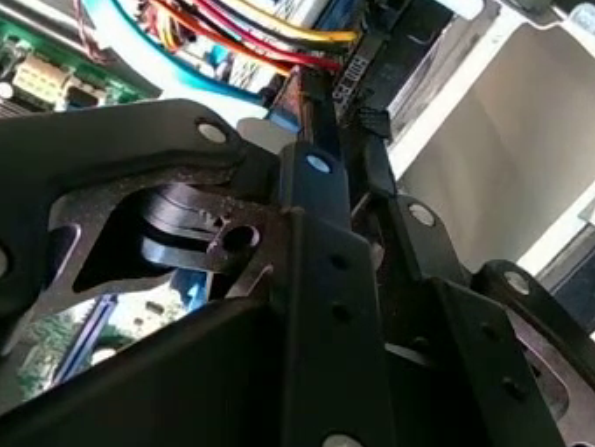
Prompt: Give the 3D distance separating the spot at pixel (406, 337) and the spot at pixel (440, 70). Report lengths in centimeters. Round it.
Response: Just about 9 cm.

Prompt: Between the spot at pixel (452, 337) and the spot at pixel (338, 432), which is further from where the shot was taken?
Response: The spot at pixel (452, 337) is the farther one.

Prompt: Relative to the camera, is the spot at pixel (119, 186) farther off than the spot at pixel (440, 70)? Write 1 for yes and 0 for no.
Response: 0

Prompt: Given 4 cm, is the spot at pixel (81, 414) nearer the camera than that? Write 1 for yes and 0 for no.
Response: 0

